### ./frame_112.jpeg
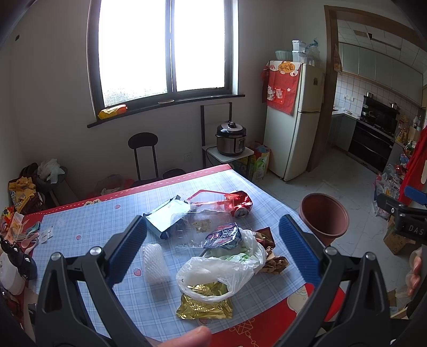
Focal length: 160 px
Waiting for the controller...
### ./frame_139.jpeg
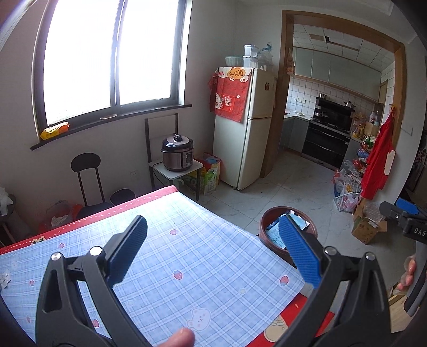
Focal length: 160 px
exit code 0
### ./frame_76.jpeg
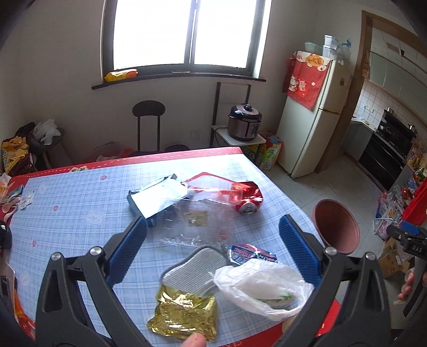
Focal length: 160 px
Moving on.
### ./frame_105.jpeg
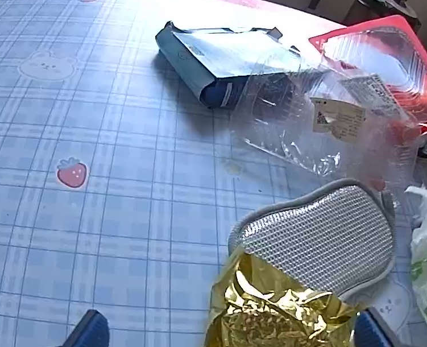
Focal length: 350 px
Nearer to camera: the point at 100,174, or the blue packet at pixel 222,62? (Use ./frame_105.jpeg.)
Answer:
The point at 100,174.
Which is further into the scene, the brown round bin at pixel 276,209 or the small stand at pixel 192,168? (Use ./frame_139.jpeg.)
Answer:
The small stand.
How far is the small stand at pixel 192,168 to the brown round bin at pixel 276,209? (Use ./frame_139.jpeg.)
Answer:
0.935 metres.
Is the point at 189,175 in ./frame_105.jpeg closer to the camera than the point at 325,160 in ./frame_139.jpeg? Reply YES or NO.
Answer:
YES.
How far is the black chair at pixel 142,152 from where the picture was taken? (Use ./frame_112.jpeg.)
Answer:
1.395 metres.
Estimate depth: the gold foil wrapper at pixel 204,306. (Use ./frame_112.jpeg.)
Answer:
0.291 metres.
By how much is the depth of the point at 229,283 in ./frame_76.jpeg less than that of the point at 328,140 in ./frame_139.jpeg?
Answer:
2.378 metres.
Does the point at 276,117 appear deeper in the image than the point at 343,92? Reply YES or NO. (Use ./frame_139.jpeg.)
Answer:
NO.
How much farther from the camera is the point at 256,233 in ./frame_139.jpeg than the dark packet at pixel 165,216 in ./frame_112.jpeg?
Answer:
0.874 metres.
